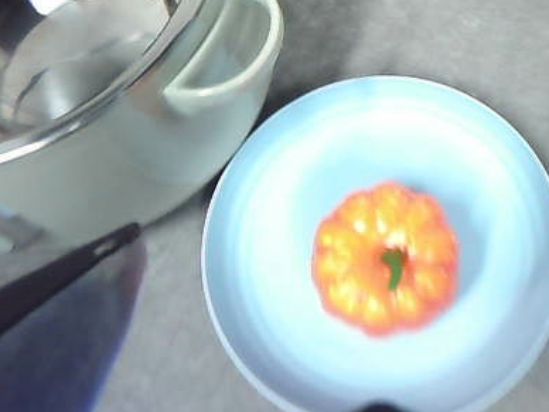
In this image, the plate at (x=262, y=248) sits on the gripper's left.
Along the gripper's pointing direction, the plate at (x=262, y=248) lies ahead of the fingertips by 205 millimeters.
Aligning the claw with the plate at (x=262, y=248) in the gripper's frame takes 63 millimeters left and 135 millimeters down.
